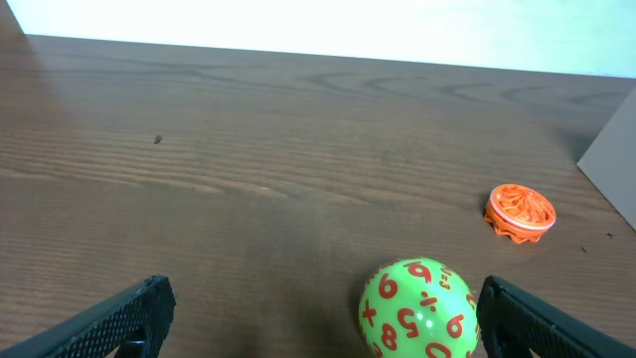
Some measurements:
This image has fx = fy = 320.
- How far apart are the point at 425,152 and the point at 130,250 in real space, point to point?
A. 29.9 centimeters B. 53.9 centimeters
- A.
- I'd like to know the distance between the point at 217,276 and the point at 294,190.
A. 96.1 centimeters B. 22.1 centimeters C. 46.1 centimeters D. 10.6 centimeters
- D.
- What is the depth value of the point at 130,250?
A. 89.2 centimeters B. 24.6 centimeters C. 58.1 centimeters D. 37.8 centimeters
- B.
